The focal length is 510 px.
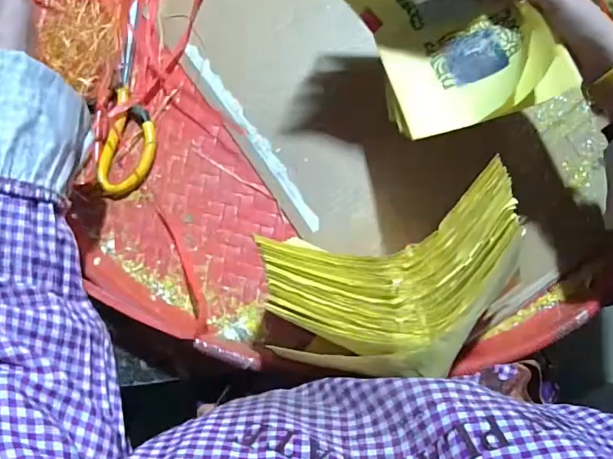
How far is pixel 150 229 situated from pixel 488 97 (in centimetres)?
31.4

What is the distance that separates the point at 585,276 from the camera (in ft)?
1.367

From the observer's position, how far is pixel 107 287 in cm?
39.9

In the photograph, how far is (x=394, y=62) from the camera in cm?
35.6

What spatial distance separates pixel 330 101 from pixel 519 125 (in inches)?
7.10

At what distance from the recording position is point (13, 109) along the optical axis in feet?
0.987

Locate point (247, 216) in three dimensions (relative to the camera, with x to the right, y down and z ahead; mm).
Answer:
(-53, -12, 455)

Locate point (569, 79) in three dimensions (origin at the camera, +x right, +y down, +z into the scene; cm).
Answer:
(18.0, -10.4, 30.0)

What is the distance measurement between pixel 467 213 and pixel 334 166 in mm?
165

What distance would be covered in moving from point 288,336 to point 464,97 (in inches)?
9.53

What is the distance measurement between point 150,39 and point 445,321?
39.9 centimetres

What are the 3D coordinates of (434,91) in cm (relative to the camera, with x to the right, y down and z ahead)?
(9.2, -9.8, 34.3)

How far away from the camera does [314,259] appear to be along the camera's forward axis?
1.003 ft

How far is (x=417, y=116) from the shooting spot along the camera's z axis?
341mm

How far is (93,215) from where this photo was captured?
17.48 inches

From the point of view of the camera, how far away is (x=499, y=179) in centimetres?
30.8

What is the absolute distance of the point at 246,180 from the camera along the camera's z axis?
460 millimetres
